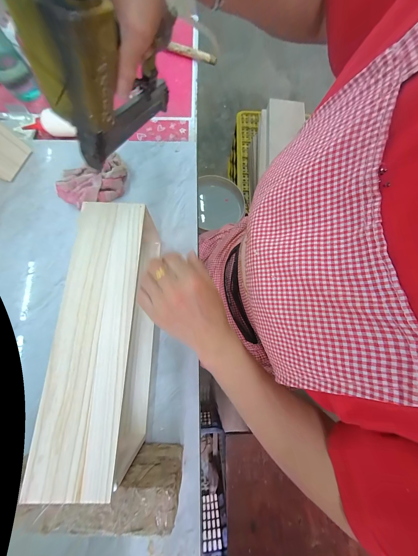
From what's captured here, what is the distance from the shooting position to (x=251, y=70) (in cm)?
157.7

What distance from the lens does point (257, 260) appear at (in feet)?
0.641

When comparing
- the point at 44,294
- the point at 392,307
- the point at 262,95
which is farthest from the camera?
the point at 262,95

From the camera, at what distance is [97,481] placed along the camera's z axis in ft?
0.673

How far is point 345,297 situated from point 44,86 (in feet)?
1.015

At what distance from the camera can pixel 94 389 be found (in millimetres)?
229

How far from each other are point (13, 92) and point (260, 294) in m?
0.806

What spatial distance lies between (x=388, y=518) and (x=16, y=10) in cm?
45.8

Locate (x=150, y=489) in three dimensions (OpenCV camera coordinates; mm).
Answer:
(-64, 233, 225)

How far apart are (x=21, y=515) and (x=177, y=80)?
852 mm

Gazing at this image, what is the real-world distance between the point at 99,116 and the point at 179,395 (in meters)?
0.390

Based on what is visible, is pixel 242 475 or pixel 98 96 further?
pixel 242 475

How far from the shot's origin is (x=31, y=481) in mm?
206

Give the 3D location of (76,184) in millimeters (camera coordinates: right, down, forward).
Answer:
(-269, -189, 414)

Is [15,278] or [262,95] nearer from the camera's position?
[15,278]

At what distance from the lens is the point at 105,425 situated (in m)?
0.220

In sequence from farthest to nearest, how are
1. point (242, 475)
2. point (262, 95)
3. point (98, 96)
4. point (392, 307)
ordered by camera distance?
point (262, 95), point (242, 475), point (98, 96), point (392, 307)

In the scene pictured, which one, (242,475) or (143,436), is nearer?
(143,436)

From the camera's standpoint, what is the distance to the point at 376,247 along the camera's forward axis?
0.133 meters

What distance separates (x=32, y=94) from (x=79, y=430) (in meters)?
0.777

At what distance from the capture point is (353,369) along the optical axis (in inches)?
5.18

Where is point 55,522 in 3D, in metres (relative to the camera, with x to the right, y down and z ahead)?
(-0.161, 0.257, 0.215)

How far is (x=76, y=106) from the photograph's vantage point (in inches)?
7.57
